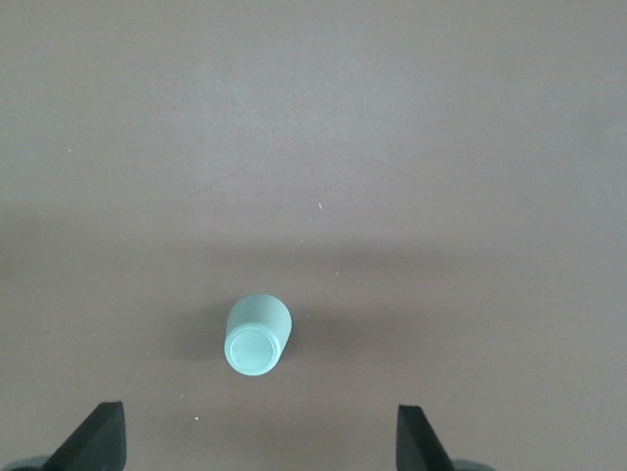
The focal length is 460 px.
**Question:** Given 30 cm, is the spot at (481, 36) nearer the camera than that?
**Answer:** no

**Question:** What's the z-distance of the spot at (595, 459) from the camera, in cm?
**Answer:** 57.3

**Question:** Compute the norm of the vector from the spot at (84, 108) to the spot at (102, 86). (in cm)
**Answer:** 3.1

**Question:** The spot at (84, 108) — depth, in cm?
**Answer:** 50.3

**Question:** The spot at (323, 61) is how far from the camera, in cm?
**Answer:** 50.4

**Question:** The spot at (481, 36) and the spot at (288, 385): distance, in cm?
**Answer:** 44.9

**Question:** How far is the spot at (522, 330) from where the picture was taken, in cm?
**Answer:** 54.9

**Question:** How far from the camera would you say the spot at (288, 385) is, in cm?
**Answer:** 55.1

